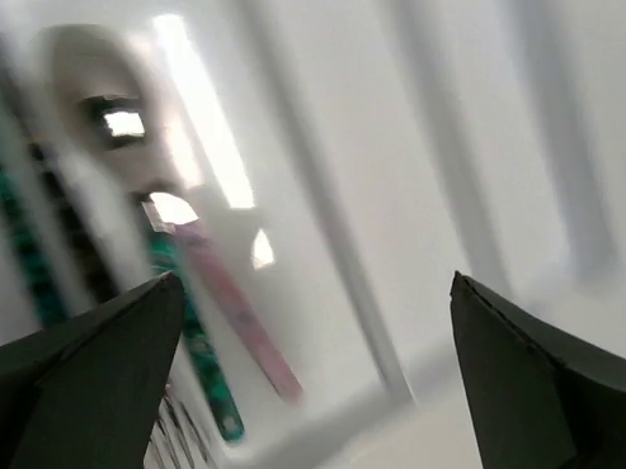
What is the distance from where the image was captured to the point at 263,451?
0.269 meters

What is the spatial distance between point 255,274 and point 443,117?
13.6 centimetres

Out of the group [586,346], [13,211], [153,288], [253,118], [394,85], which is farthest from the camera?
[394,85]

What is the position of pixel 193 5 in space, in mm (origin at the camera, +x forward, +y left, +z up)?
(229, 55, 106)

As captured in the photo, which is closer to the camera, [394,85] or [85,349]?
[85,349]

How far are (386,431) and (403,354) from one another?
50 mm

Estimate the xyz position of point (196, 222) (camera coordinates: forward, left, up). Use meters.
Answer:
(0.243, 0.056, 0.006)

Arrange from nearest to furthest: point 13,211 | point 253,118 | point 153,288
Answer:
point 153,288
point 13,211
point 253,118

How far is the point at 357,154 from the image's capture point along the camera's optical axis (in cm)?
26.3

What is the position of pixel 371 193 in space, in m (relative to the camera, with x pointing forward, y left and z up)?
(0.269, -0.032, 0.022)

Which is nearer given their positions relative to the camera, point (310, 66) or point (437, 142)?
point (310, 66)

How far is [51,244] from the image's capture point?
0.221m

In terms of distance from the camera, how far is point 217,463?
26.1 cm

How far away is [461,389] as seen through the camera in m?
0.310

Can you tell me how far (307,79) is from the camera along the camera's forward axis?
248mm

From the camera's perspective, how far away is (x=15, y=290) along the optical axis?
225mm

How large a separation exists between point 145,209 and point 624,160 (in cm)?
30.7

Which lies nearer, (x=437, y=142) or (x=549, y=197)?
(x=437, y=142)

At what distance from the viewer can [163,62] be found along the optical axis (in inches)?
9.01

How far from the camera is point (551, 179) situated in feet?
1.007

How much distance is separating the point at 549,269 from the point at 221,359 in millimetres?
214

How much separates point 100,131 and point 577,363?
0.204 m

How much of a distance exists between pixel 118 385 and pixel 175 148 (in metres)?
0.150
